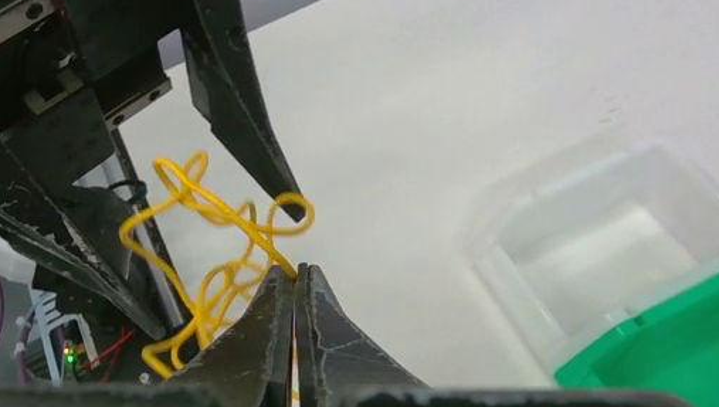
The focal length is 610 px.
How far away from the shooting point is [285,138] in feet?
2.145

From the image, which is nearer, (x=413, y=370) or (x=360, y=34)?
(x=413, y=370)

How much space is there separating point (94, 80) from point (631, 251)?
0.479 m

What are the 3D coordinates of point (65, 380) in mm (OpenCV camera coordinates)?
(-257, 156, 513)

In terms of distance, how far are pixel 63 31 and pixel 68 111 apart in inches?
1.29

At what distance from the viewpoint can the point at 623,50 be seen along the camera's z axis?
0.681m

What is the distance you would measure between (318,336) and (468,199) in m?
0.511

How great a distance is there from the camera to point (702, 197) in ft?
1.644

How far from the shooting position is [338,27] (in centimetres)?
73.7

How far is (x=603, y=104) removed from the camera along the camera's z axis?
0.644m

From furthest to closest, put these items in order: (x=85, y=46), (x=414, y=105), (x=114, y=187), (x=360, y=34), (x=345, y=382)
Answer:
(x=360, y=34)
(x=414, y=105)
(x=114, y=187)
(x=85, y=46)
(x=345, y=382)

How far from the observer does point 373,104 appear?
0.669 metres

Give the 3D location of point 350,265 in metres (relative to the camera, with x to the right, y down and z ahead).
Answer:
(-0.009, 0.057, 0.566)

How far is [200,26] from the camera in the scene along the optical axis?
21.3 cm

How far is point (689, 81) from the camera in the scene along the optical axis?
2.137ft

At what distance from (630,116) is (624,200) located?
0.103 meters

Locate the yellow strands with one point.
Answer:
[192, 254]

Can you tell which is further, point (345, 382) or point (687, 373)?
point (687, 373)
